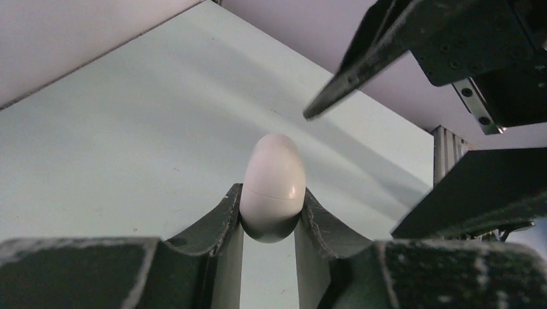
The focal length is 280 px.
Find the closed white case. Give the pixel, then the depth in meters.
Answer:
[273,177], 0.102 meters

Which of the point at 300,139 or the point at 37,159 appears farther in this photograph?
the point at 300,139

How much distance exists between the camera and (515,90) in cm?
14.6

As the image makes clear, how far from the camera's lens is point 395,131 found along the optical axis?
27.44 inches

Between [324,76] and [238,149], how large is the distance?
359 millimetres

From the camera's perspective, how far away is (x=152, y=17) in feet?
1.887

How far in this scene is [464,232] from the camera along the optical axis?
0.126 meters

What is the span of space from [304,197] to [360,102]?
0.656m

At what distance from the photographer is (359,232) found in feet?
1.584

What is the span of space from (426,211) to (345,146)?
18.12 inches

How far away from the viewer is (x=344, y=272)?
1.87 inches

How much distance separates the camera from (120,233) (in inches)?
13.73

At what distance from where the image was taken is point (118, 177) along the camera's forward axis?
0.386 m

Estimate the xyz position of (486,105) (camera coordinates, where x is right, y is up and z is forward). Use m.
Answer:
(0.118, 0.028, 0.154)

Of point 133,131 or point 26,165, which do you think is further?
point 133,131

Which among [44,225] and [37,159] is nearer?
[44,225]

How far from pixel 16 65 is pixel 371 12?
466 mm

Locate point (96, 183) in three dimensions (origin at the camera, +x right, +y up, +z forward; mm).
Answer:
(-241, -39, 372)
